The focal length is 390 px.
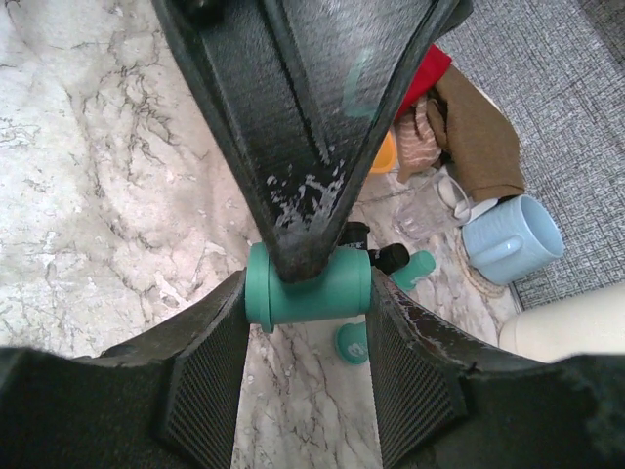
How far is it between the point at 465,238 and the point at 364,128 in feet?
1.53

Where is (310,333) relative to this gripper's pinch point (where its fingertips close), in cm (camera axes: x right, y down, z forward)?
(0.2, 6.5, 17.9)

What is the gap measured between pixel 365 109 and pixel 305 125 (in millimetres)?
15

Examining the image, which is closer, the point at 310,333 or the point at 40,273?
the point at 40,273

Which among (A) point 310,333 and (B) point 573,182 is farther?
(B) point 573,182

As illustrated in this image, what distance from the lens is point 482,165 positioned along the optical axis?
0.49 meters

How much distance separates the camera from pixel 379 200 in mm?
468

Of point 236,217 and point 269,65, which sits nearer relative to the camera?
point 269,65

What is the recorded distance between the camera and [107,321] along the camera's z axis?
245 mm

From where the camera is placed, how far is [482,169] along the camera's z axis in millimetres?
486

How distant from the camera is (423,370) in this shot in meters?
0.07

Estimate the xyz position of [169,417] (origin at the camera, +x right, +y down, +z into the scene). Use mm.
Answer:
(-25, 31, 66)

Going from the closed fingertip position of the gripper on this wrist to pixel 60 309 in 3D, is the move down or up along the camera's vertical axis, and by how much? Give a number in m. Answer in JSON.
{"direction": "down", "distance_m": 0.027}

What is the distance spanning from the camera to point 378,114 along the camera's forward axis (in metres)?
0.09

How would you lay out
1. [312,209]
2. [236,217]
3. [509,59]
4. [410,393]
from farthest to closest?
[509,59]
[236,217]
[312,209]
[410,393]

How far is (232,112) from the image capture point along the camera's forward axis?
96mm

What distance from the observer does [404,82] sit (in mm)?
89

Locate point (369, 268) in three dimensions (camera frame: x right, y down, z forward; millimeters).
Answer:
(19, 11, 133)

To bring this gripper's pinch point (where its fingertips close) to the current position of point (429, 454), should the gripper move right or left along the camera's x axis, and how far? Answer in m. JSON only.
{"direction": "right", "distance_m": 0.027}

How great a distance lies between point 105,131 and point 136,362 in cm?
29.2

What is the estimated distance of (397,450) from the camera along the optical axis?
89mm

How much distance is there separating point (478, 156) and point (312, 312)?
0.43m

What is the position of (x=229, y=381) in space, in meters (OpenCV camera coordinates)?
(-0.024, 0.042, 0.110)

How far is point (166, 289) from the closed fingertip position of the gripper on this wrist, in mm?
163

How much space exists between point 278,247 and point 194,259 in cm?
21.1

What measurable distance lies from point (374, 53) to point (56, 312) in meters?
0.24

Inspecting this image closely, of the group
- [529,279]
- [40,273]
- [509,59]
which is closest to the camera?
[40,273]
